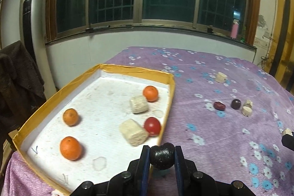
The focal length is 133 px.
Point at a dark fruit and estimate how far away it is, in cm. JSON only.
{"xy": [162, 156], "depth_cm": 10.7}
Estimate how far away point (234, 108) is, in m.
0.28
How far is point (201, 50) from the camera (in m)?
1.22
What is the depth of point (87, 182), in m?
0.07
